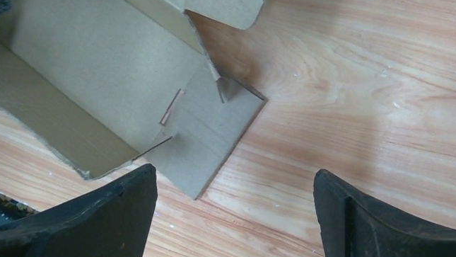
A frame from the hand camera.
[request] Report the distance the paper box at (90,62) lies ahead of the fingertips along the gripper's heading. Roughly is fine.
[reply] 11 centimeters from the fingertips.
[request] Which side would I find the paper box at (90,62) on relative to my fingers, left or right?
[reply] The answer is left.
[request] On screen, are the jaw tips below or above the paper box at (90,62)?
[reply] In the photo, the jaw tips are below the paper box at (90,62).
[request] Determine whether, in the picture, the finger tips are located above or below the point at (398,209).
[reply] In the picture, the finger tips are above the point at (398,209).
